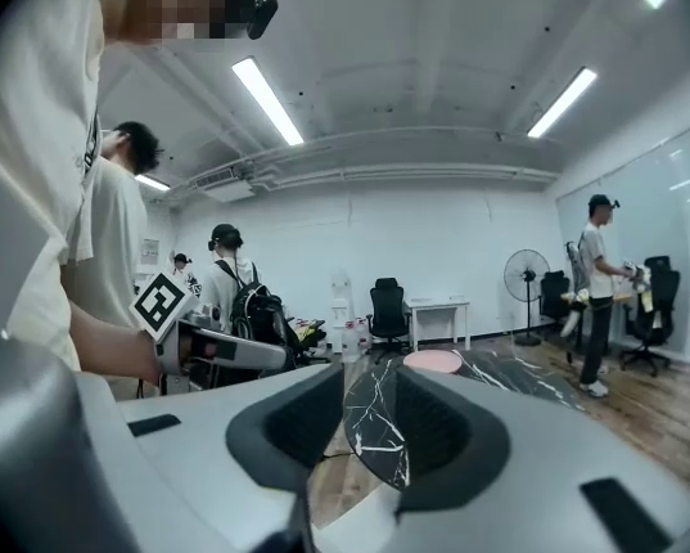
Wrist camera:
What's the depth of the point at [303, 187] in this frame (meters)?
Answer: About 3.37 m.
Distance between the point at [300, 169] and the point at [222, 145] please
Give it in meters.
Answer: About 1.43 m.
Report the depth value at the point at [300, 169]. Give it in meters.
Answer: About 3.35 m.
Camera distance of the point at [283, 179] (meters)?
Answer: About 2.88 m.
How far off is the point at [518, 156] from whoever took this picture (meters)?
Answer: About 2.41 m.
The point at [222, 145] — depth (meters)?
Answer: About 2.73 m.
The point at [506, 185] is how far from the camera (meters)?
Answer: About 2.63 m.
